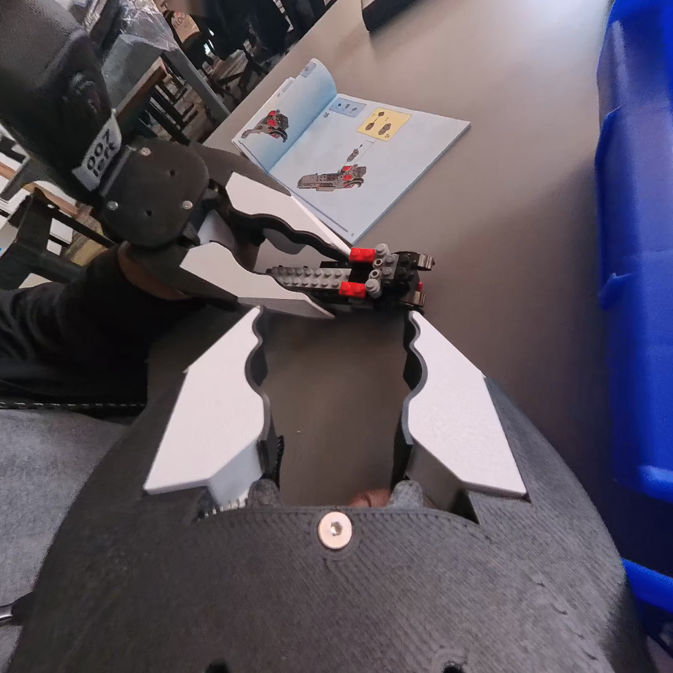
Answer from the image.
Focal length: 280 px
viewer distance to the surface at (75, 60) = 10.6 centimetres
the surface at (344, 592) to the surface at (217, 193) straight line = 21.0 centimetres
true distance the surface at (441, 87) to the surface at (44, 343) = 44.6 centimetres
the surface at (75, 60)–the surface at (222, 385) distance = 13.7 centimetres
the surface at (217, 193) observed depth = 18.5 centimetres
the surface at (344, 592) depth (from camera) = 4.3 centimetres
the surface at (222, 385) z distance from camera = 8.6 centimetres
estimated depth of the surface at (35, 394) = 26.9 centimetres
